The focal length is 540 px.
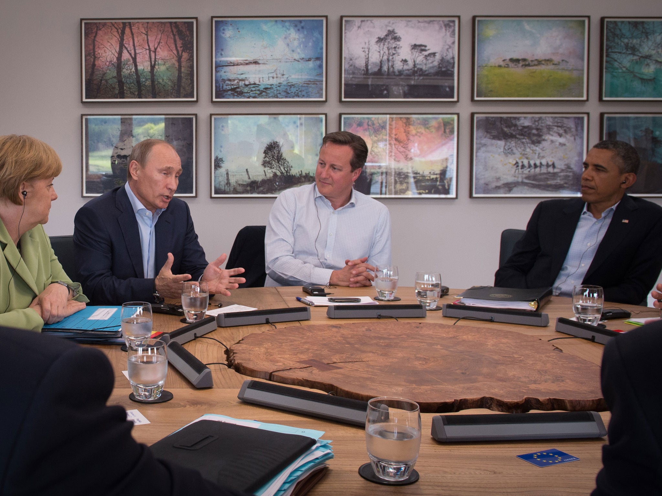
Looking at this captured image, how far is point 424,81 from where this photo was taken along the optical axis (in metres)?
4.28

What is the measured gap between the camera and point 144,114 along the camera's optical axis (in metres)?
4.32

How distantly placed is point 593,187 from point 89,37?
12.6 ft

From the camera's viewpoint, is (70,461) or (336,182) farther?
(336,182)

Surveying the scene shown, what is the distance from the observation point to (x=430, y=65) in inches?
168

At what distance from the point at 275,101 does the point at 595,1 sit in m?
2.63

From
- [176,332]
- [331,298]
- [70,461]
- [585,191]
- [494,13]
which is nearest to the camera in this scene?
[70,461]

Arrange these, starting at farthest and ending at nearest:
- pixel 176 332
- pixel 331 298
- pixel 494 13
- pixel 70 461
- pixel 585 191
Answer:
pixel 494 13 > pixel 585 191 > pixel 331 298 > pixel 176 332 > pixel 70 461

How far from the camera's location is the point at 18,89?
4367mm

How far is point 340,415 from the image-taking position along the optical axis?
110 centimetres

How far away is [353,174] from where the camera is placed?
350 centimetres

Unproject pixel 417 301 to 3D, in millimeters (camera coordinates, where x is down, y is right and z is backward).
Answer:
(244, 394, -2480)

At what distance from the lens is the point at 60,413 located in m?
0.53

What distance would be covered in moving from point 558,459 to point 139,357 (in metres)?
0.87

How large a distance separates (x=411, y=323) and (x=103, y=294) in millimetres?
1413

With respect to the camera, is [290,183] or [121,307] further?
[290,183]

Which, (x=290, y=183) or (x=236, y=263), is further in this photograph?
(x=290, y=183)

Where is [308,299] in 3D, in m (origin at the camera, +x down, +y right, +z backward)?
(0.23, -0.10, -2.37)

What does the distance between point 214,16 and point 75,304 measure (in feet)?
9.86

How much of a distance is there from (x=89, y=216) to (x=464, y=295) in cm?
179

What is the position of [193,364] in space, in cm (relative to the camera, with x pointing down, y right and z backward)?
(29, -35, -137)

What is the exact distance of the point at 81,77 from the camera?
4309 millimetres

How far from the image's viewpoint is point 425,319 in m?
2.12
